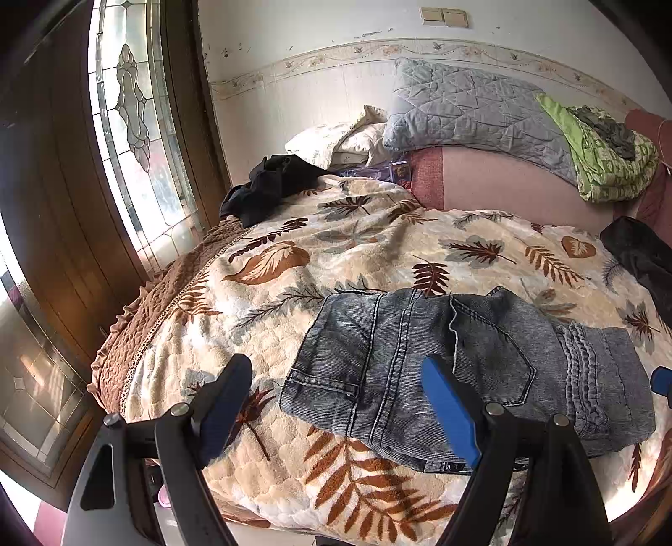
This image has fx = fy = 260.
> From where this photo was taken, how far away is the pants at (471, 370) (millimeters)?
201 mm
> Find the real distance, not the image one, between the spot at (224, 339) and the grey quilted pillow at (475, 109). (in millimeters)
794 mm
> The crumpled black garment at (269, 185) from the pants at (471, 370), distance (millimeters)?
688 mm
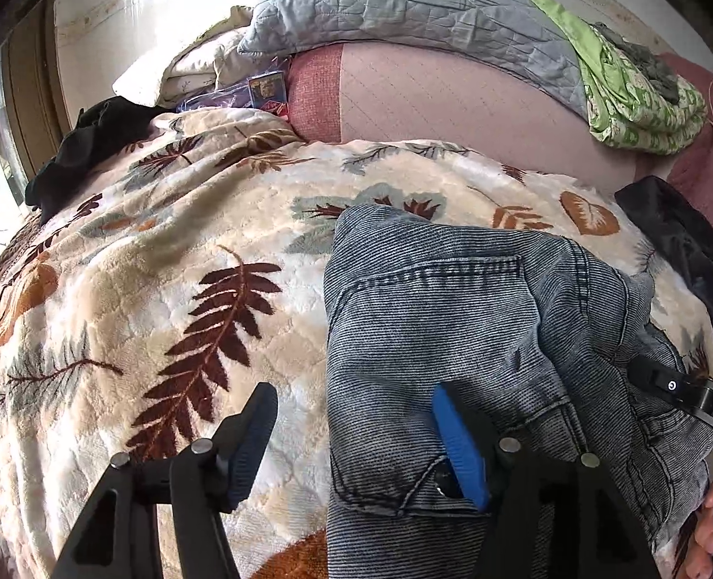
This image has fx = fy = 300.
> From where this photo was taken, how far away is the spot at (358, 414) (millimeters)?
100 mm
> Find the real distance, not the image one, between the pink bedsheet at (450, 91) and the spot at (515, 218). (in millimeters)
280 mm
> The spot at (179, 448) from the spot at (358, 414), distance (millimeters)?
99 mm
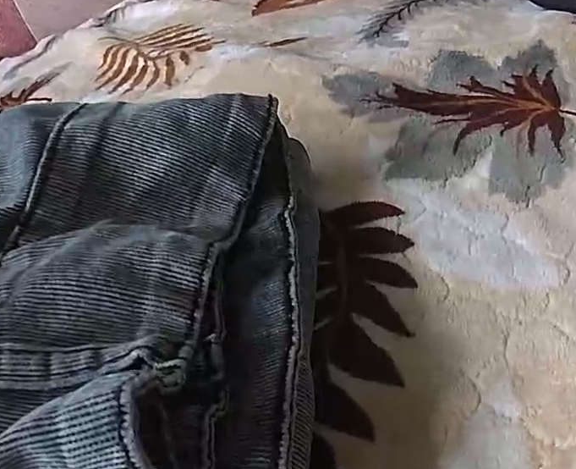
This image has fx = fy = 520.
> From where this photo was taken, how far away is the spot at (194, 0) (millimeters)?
482 mm
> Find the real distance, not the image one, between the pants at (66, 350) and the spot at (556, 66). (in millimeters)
299 mm
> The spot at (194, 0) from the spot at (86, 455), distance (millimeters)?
491 mm
